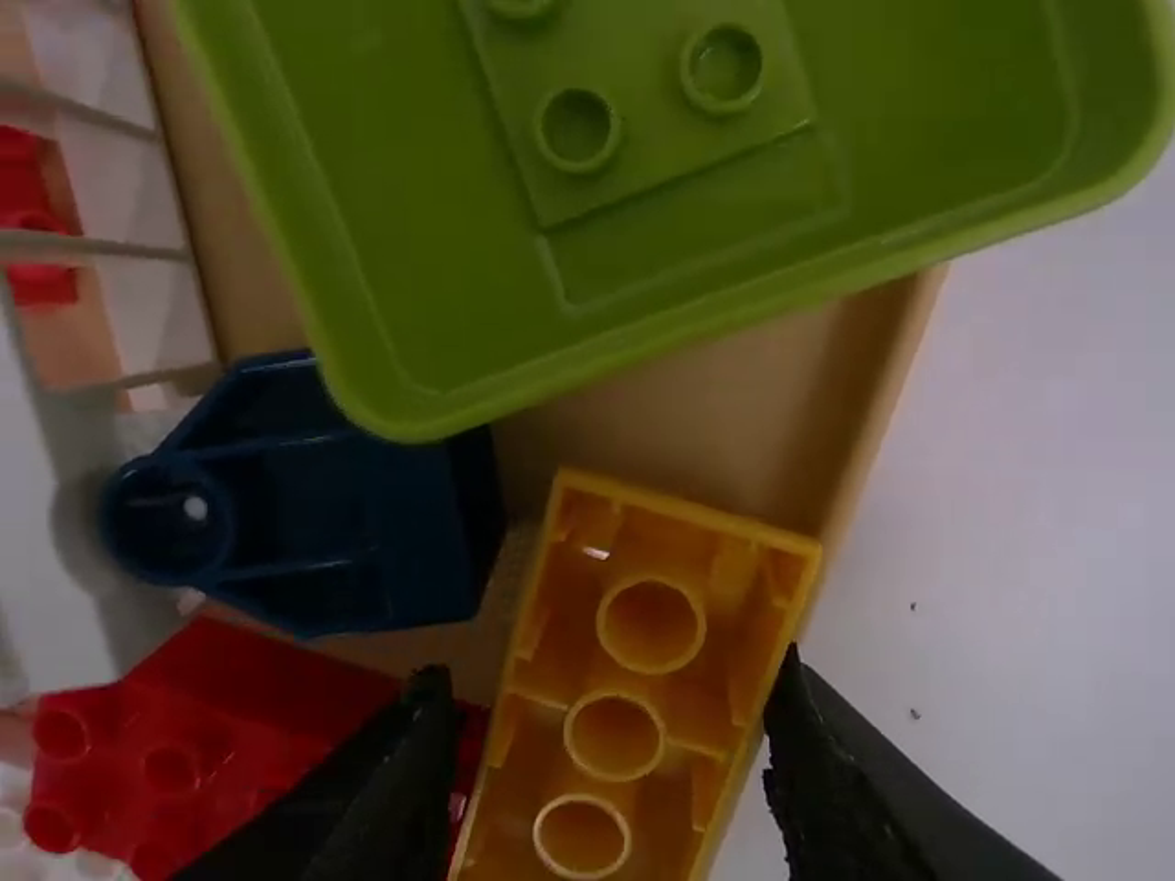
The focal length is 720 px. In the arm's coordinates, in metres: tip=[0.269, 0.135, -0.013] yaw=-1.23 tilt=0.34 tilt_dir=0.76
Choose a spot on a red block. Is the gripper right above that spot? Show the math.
Red block: pixel (204, 755)
Spot straight below the gripper: (606, 707)
Error right in the image ≈ -0.055 m
Error up in the image ≈ -0.008 m
Image right, in the arm's axes = (cos(yaw), sin(yaw)) = (cos(-1.23), sin(-1.23)) = (0.334, -0.942)
Image up, in the arm's axes = (-sin(yaw), cos(yaw)) = (0.942, 0.334)
Move = error right * image right + error up * image up = -0.055 * (0.334, -0.942) + (-0.008) * (0.942, 0.334) = (-0.026, 0.049) m
Goal = tip + move = (0.269, 0.135) + (-0.026, 0.049) = (0.243, 0.184) m
Length of the move = sqrt((-0.026)^2 + 0.049^2) = 0.055 m
Lined up (within 0.02 m)? 0.055 >= 0.02, so no
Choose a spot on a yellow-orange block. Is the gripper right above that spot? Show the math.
Yellow-orange block: pixel (614, 736)
Spot straight below the gripper: (606, 707)
Error right in the image ≈ 0.001 m
Error up in the image ≈ -0.003 m
Image right, in the arm's axes = (cos(yaw), sin(yaw)) = (cos(-1.23), sin(-1.23)) = (0.334, -0.942)
Image up, in the arm's axes = (-sin(yaw), cos(yaw)) = (0.942, 0.334)
Move = error right * image right + error up * image up = 0.001 * (0.334, -0.942) + (-0.003) * (0.942, 0.334) = (-0.002, -0.002) m
Goal = tip + move = (0.269, 0.135) + (-0.002, -0.002) = (0.267, 0.133) m
Length of the move = sqrt((-0.002)^2 + (-0.002)^2) = 0.003 m
Lined up (within 0.02 m)? 0.003 < 0.02, so yes
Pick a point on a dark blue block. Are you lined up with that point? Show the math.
Dark blue block: pixel (349, 505)
Spot straight below the gripper: (606, 707)
Error right in the image ≈ -0.027 m
Error up in the image ≈ 0.030 m
Image right, in the arm's axes = (cos(yaw), sin(yaw)) = (cos(-1.23), sin(-1.23)) = (0.334, -0.942)
Image up, in the arm's axes = (-sin(yaw), cos(yaw)) = (0.942, 0.334)
Move = error right * image right + error up * image up = -0.027 * (0.334, -0.942) + 0.030 * (0.942, 0.334) = (0.019, 0.035) m
Goal = tip + move = (0.269, 0.135) + (0.019, 0.035) = (0.288, 0.170) m
Length of the move = sqrt(0.019^2 + 0.035^2) = 0.040 m
Lined up (within 0.02 m)? 0.040 >= 0.02, so no
